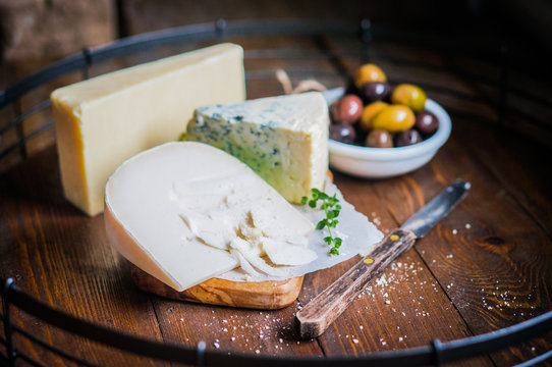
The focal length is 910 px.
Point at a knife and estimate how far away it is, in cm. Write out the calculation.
Position in the image: (375, 262)
Endpoints: (299, 331), (468, 182)
Apparent size = sqrt((468 - 299)^2 + (331 - 182)^2) = 225 px
Actual size: about 16.2 cm
Depth = focal length * actual size / apparent size = 910 * 16.2 / 225 = 65.5 cm
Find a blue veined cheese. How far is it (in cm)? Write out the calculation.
Position in the image: (272, 139)
Endpoints: (195, 114), (327, 155)
Apparent size = sqrt((327 - 195)^2 + (155 - 114)^2) = 138 px
Actual size: about 11.0 cm
Depth = focal length * actual size / apparent size = 910 * 11.0 / 138 = 72.5 cm
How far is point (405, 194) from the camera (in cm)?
76.6
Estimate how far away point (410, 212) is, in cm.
74.3
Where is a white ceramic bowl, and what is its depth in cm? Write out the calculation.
Position in the image: (390, 155)
Endpoints: (332, 167), (449, 134)
Apparent size = sqrt((449 - 332)^2 + (167 - 134)^2) = 122 px
Actual size: about 10.2 cm
Depth = focal length * actual size / apparent size = 910 * 10.2 / 122 = 76.1 cm
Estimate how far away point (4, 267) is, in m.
0.68
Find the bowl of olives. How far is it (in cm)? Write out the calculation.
Position in the image: (383, 126)
Endpoints: (331, 121), (449, 133)
Apparent size = sqrt((449 - 331)^2 + (133 - 121)^2) = 119 px
Actual size: about 10.1 cm
Depth = focal length * actual size / apparent size = 910 * 10.1 / 119 = 77.2 cm
